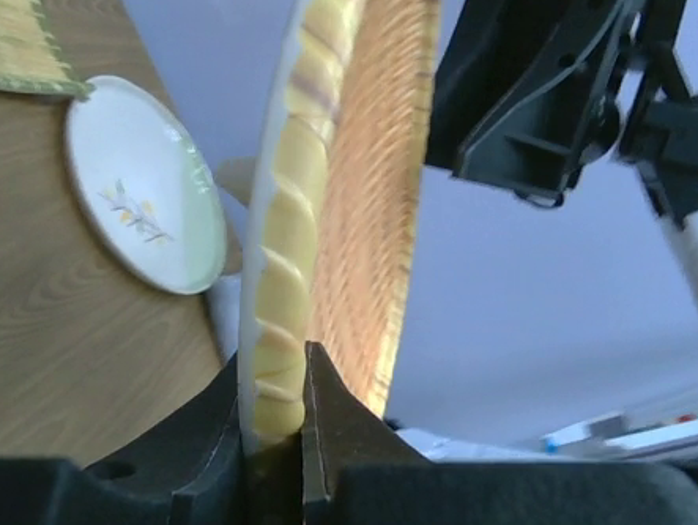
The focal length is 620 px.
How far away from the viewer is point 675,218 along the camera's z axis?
0.371m

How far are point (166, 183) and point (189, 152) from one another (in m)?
0.075

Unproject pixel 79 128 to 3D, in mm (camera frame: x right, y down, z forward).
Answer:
(-215, -107, 480)

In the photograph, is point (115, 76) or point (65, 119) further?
point (115, 76)

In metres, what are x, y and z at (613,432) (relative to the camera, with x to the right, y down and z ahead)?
(0.346, 0.223, 0.822)

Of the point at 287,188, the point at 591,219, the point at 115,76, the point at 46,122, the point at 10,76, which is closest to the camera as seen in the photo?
the point at 287,188

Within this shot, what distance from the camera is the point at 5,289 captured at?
1.236 feet

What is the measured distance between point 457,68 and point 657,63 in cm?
14.7

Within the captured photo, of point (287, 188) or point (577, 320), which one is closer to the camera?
point (287, 188)

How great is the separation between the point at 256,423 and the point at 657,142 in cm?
34.0

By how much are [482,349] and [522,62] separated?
528 millimetres

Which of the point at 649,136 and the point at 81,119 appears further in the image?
the point at 81,119

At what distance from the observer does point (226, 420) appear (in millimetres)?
93

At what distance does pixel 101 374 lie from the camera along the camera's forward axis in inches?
16.91

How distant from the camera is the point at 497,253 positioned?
0.748 meters

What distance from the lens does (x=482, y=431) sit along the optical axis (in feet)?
2.739

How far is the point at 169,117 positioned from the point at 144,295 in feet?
0.716

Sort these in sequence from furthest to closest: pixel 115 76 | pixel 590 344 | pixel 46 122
1. pixel 590 344
2. pixel 115 76
3. pixel 46 122

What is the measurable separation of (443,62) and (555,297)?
522mm

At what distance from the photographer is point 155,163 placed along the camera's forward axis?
577mm

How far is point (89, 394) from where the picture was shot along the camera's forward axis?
1.351ft

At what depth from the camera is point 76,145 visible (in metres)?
0.471

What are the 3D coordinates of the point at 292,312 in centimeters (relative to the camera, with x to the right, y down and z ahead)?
(-0.8, 0.7, 8.8)
